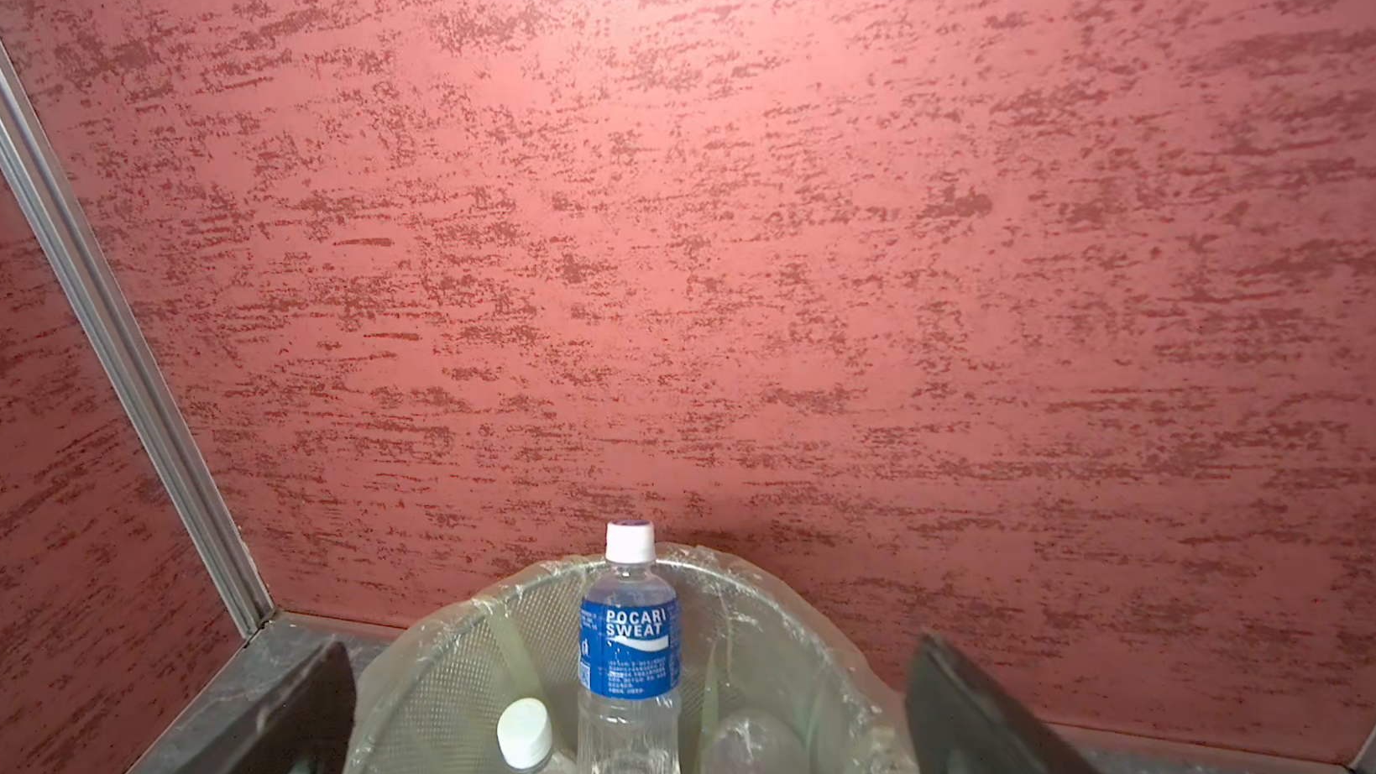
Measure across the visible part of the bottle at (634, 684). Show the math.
Real size ≈ 5.7 cm
Edge pixels: (581, 684), (677, 684)
Apparent size = 677 - 581 = 96 px
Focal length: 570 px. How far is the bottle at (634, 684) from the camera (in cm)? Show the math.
Depth = focal length * real size / apparent size = 570 * 5.7 / 96 = 33.8 cm
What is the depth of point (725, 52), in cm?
37.5
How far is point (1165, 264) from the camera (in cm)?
36.7
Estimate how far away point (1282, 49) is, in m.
0.313
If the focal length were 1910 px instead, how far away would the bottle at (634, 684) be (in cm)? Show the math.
Depth = focal length * real size / apparent size = 1910 * 5.7 / 96 = 113.4 cm
